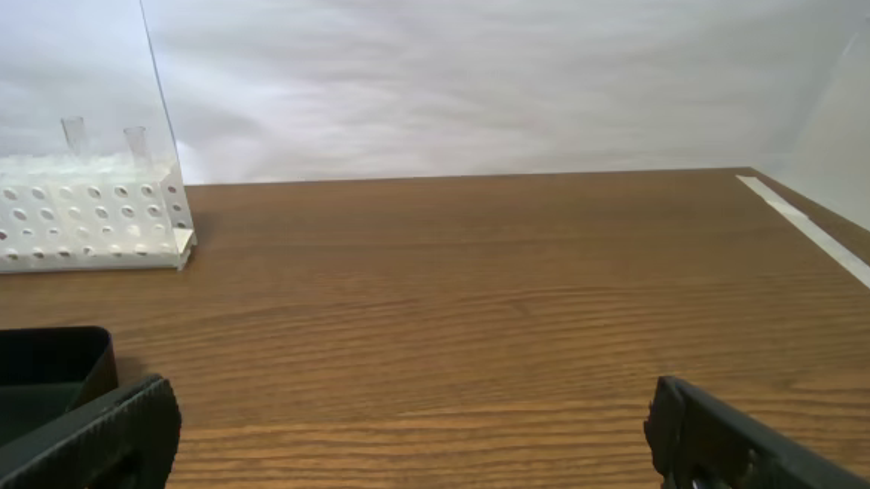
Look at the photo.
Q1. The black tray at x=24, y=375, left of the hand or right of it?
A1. Pretty sure it's left.

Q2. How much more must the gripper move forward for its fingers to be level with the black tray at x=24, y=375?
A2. Roughly 0.134 meters ahead of the tips.

